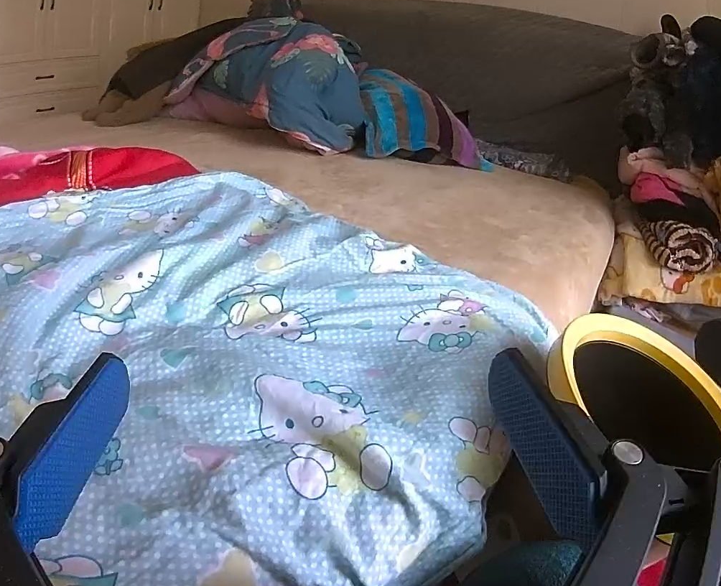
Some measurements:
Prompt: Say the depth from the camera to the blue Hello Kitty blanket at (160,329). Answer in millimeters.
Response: Approximately 382 mm

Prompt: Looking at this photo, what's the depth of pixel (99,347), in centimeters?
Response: Approximately 34.4 cm

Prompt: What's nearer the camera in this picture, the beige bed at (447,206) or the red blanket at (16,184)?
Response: The red blanket

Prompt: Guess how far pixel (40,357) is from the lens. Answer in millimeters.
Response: Approximately 295 mm

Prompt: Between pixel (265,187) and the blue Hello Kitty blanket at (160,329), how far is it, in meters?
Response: Approximately 0.411 m

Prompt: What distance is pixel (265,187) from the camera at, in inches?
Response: Approximately 28.8 in

